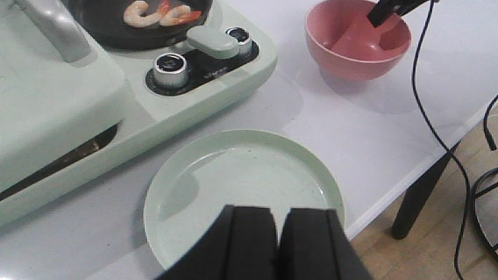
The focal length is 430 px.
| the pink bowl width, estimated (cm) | 13 |
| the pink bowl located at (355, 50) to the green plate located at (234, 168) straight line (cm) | 26 |
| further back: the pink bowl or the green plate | pink bowl |
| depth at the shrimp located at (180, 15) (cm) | 50 |
